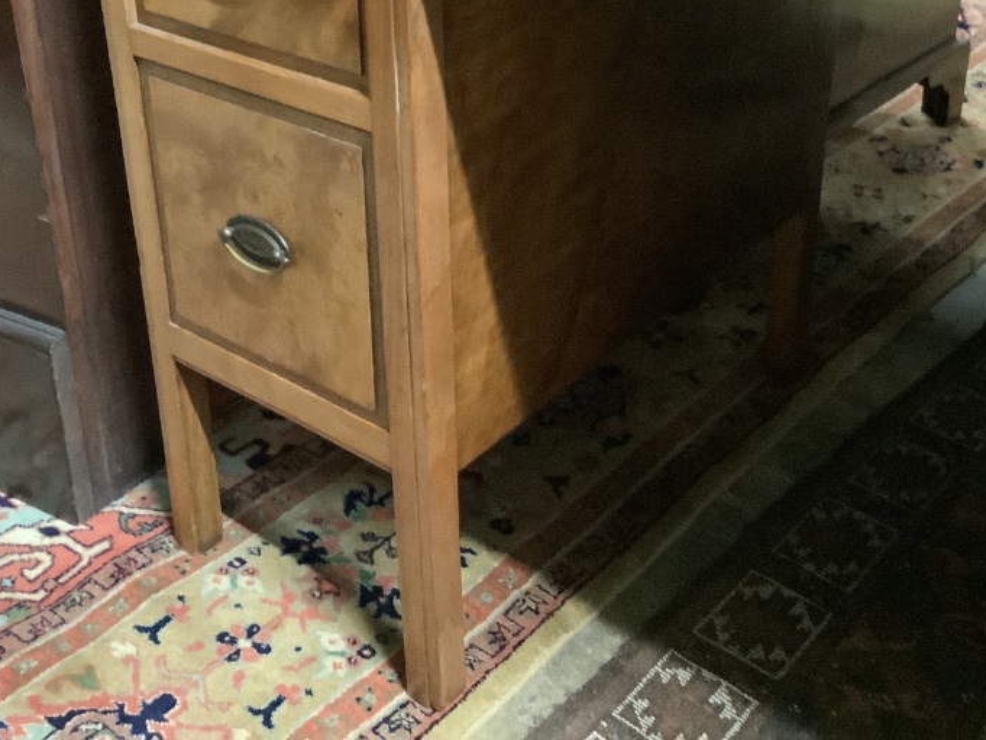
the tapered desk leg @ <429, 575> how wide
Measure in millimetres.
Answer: About 42 millimetres across.
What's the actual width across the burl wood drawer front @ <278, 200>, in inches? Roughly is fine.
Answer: 6 inches, roughly.
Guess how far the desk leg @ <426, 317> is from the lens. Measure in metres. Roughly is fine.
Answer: Maybe 1.32 metres.
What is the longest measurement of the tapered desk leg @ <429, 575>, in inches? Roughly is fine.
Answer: Best guess, 8 inches.
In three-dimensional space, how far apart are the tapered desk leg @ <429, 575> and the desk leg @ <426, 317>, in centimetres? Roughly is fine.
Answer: Straight line: 21 centimetres.
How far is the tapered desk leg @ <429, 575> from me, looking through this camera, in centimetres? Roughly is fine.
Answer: Approximately 140 centimetres.
